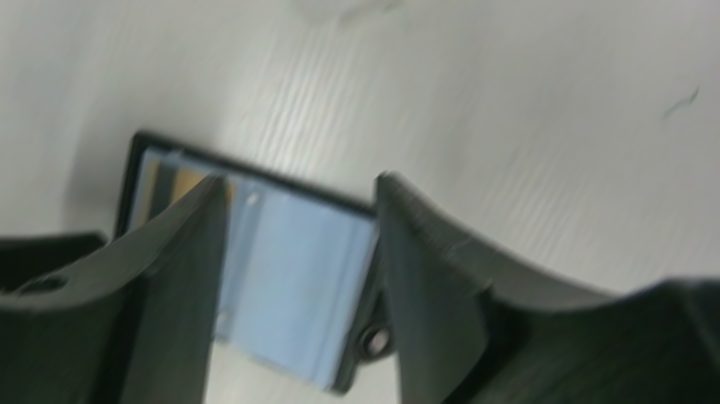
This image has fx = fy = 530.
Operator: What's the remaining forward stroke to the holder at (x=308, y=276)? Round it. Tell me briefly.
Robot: About 3 centimeters along the axis.
